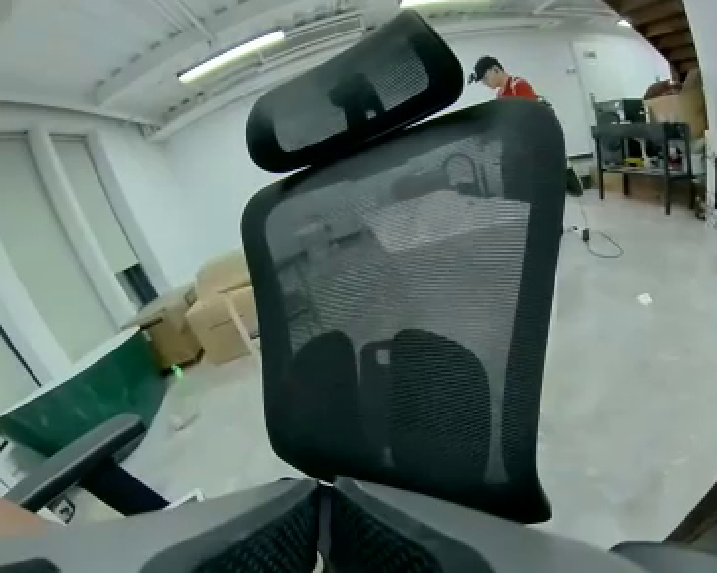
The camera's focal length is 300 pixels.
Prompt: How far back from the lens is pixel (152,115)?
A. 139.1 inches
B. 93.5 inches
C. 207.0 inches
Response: A

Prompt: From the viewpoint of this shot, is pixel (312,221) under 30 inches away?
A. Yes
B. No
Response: A

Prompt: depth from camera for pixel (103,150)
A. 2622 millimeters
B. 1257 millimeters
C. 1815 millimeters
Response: A

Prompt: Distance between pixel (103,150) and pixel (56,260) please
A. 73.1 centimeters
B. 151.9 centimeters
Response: B

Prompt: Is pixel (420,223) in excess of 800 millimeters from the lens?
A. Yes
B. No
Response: B

